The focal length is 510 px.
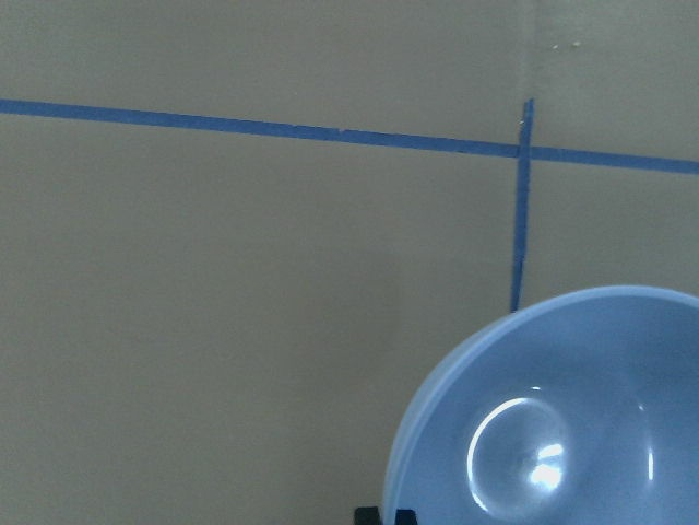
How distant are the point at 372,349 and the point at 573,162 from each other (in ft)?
0.666

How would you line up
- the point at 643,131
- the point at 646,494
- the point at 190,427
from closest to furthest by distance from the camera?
the point at 646,494
the point at 190,427
the point at 643,131

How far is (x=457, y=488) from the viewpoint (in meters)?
0.204

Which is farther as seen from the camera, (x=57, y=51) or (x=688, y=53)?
(x=688, y=53)

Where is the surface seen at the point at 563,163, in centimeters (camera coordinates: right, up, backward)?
(15.8, 7.5, -37.5)

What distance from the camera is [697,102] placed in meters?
0.387

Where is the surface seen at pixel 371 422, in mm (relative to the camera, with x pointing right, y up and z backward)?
(16, -110, -352)

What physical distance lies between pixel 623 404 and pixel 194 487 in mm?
271

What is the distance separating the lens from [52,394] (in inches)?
13.40

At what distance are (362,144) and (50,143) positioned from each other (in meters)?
0.219

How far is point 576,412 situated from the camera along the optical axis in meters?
0.210

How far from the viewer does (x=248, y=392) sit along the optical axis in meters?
0.349

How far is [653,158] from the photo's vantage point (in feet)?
1.244

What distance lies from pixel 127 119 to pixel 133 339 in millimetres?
155

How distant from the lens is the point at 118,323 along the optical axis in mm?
347

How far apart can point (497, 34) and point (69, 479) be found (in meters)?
0.437

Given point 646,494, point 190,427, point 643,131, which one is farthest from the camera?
point 643,131

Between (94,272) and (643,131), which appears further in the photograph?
(643,131)

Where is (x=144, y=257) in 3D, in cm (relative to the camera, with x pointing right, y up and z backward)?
(-14.2, 0.5, -35.2)

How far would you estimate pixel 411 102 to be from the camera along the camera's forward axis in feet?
1.221

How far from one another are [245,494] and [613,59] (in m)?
0.416

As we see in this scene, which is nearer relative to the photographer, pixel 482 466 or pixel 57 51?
pixel 482 466

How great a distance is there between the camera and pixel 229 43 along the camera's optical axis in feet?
1.207
